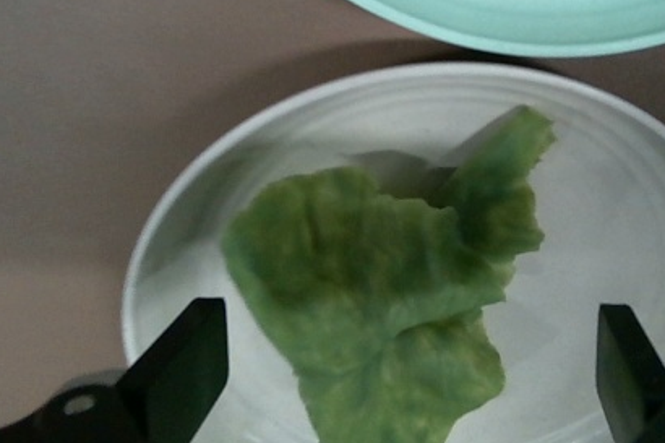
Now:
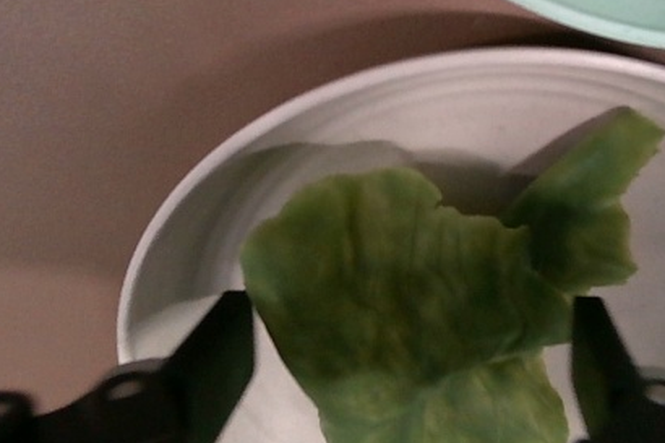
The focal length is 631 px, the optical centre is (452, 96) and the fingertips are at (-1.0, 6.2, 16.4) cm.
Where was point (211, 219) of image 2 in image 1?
[200, 213]
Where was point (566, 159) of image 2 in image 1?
[481, 151]
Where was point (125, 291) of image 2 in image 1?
[129, 282]
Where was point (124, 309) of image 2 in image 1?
[128, 297]
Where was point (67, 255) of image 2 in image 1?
[76, 257]
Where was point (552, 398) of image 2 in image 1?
[490, 352]
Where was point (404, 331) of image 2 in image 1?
[357, 296]
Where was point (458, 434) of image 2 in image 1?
[412, 386]
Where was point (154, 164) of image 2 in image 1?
[146, 176]
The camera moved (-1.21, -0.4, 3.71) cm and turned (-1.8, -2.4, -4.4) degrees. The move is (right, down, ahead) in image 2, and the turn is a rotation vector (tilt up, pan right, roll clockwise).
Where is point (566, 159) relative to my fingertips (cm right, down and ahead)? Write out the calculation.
In image 1: (481, 151)
Lens distortion: small
Corrected for the turn = (481, 151) rotated by (1.8, 2.4, 4.4) degrees = (504, 134)
Disparity in x = 504 − 566 = -62 px
Pixels from centre = 504 − 452 = 52 px
Depth = (focal length × move right − pixels from centre × move ahead) ÷ disparity = (631 × (-1.21) − 52 × 3.71) ÷ (-62) = (-763.51 − 192.92) ÷ (-62) = -956.43 ÷ (-62) = 15.4 cm
Right of the camera = (x − centre x) × depth ÷ focal length = (566 − 452) × 15.4 ÷ 631 = 2.8 cm
Down from the camera = (y − centre y) × depth ÷ focal length = (159 − 96) × 15.4 ÷ 631 = 1.5 cm
Offset = (right, down, depth) − fingertips = (2.8, 1.5, 15.4) − (-1.0, 6.2, 16.4) = (3.8, -4.7, -1.0) cm
Would closing now pinch that exact spot? no
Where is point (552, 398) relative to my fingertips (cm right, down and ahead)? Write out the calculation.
In image 1: (490, 352)
Lens distortion: small
Corrected for the turn = (490, 352) rotated by (1.8, 2.4, 4.4) degrees = (497, 333)
Disparity in y = 333 − 398 = -65 px
Pixels from centre = 333 − 96 = 237 px
Depth = (focal length × move down − pixels from centre × move ahead) ÷ disparity = (631 × (-0.4) − 237 × 3.71) ÷ (-65) = (-252.4 − 879.27) ÷ (-65) = -1131.67 ÷ (-65) = 17.4 cm
Right of the camera = (x − centre x) × depth ÷ focal length = (552 − 452) × 17.4 ÷ 631 = 2.8 cm
Down from the camera = (y − centre y) × depth ÷ focal length = (398 − 96) × 17.4 ÷ 631 = 8.3 cm
Offset = (right, down, depth) − fingertips = (2.8, 8.3, 17.4) − (-1.0, 6.2, 16.4) = (3.8, 2.1, 1.0) cm
Would closing now pinch that exact spot? no
